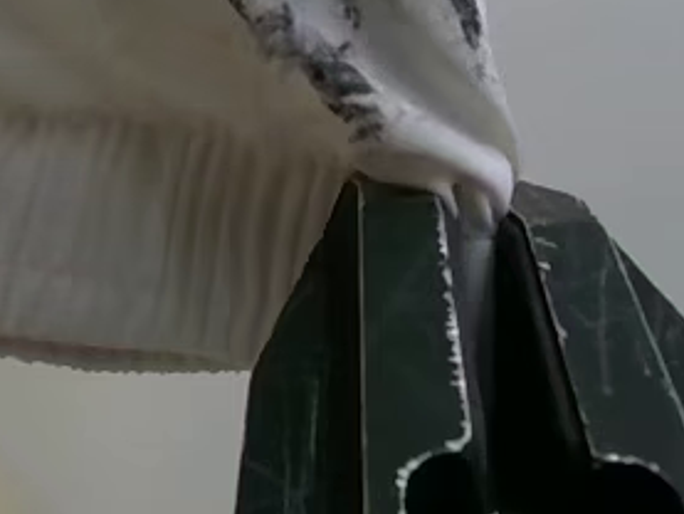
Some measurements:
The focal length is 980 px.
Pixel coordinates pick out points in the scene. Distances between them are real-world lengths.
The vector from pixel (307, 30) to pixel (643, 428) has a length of four centimetres.
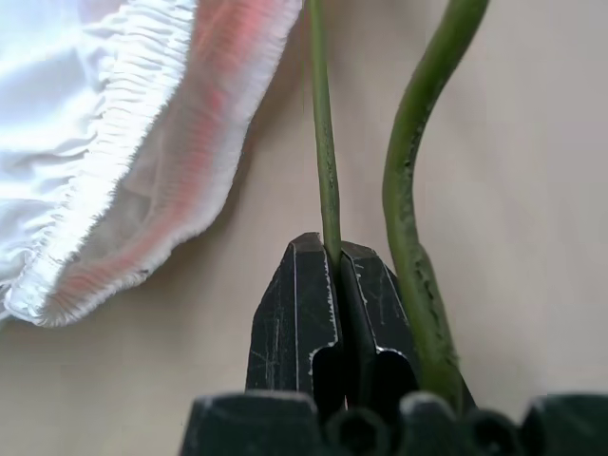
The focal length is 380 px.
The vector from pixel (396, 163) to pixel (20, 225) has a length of twelve centimetres.
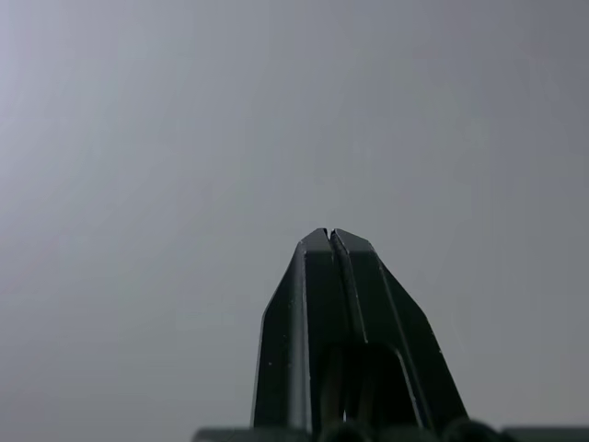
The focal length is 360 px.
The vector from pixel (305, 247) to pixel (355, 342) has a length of three centimetres.
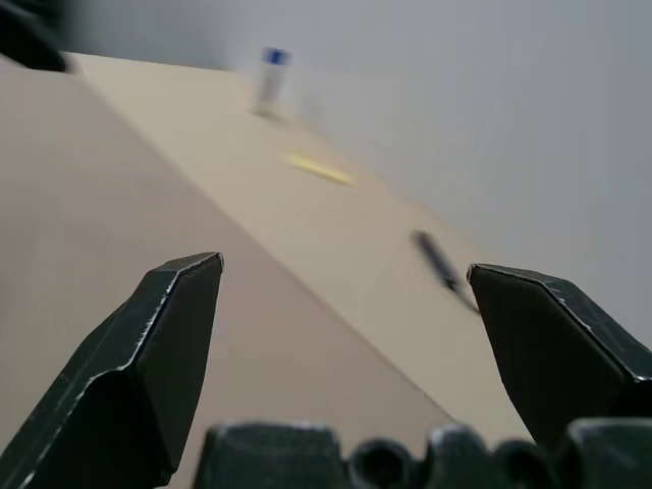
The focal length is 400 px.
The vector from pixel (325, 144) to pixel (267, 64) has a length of nineteen centimetres.
